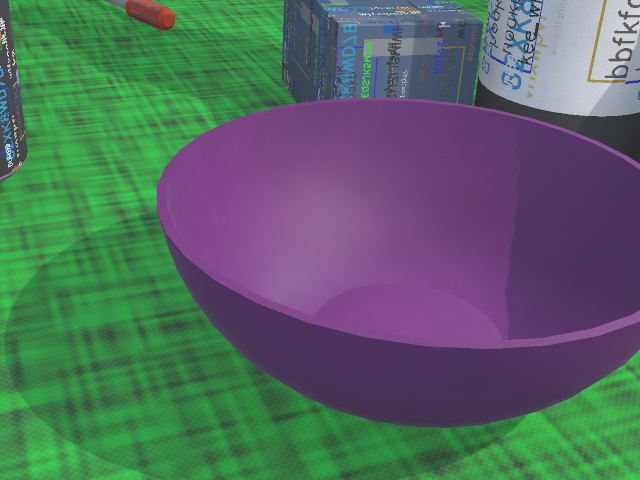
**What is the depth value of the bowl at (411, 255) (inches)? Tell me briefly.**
Around 13.4 inches.

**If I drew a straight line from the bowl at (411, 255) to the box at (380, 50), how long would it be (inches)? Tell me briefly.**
The distance is about 4.9 inches.

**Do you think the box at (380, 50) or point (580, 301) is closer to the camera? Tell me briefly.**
point (580, 301)

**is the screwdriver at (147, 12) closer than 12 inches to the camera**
No.

